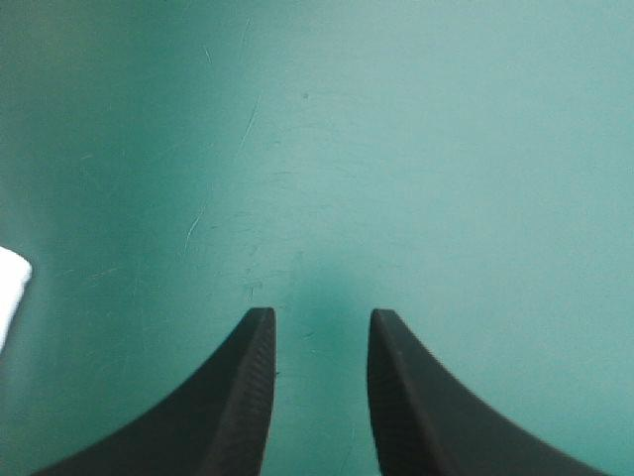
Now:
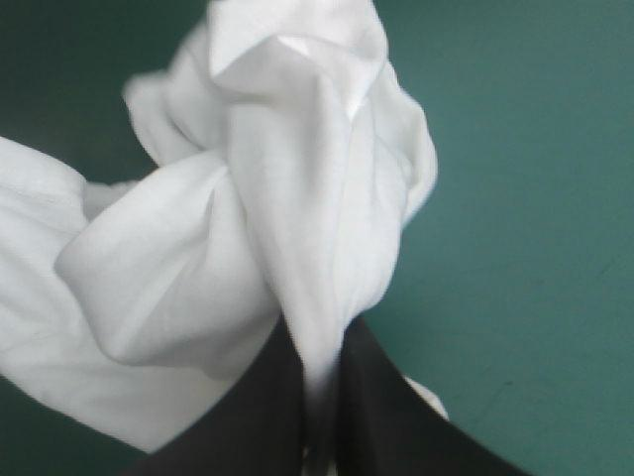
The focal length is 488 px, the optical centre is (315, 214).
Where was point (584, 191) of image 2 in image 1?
[216, 56]
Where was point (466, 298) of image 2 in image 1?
[156, 177]
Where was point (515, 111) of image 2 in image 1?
[139, 15]
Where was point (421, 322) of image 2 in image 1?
[127, 211]
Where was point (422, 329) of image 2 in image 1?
[130, 216]
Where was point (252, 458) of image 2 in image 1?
on the gripper
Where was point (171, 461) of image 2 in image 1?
on the gripper
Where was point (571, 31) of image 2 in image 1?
out of view
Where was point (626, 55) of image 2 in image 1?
out of view
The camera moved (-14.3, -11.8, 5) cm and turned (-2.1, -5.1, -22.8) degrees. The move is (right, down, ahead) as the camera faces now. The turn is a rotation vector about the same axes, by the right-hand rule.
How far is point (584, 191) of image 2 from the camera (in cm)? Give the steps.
Same point in image 1: (216, 56)
Lens distortion: small
Corrected for the turn = (216, 56) rotated by (2.1, 5.1, 22.8) degrees = (331, 20)
Shift in x = 331 - 584 = -253 px
Pixels from centre = 331 - 315 = 16 px
Depth = (focal length · move right - pixels from centre · move ahead) / shift = (488 · (-14.3) - 16 · 5) / (-253) = (-6978.4 - 80) / (-253) = -7058.4 / (-253) = 27.9 cm
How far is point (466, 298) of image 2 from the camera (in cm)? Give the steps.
Same point in image 1: (156, 177)
Lens distortion: small
Corrected for the turn = (156, 177) rotated by (2.1, 5.1, 22.8) degrees = (230, 111)
Shift in x = 230 - 466 = -236 px
Pixels from centre = 230 - 315 = -85 px
Depth = (focal length · move right - pixels from centre · move ahead) / shift = (488 · (-14.3) - (-85) · 5) / (-236) = (-6978.4 - (-425)) / (-236) = -6553.4 / (-236) = 27.8 cm
